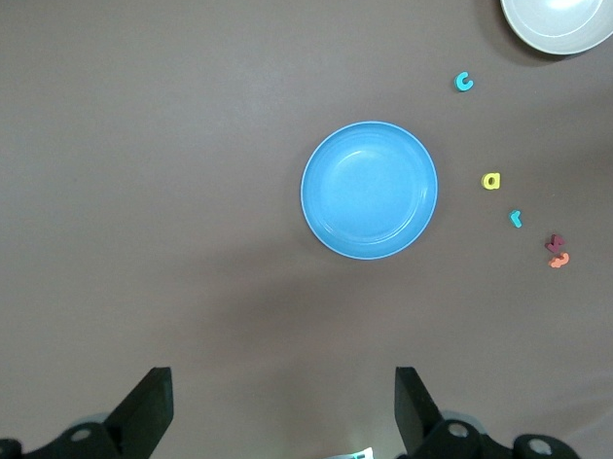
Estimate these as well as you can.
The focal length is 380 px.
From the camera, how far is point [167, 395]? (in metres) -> 0.146 metres
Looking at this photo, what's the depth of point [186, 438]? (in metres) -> 0.618 metres
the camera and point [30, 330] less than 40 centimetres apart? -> No
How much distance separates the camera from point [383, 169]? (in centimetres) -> 55.0 centimetres
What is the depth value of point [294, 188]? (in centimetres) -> 55.1 centimetres
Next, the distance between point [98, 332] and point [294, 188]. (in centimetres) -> 37.1 centimetres
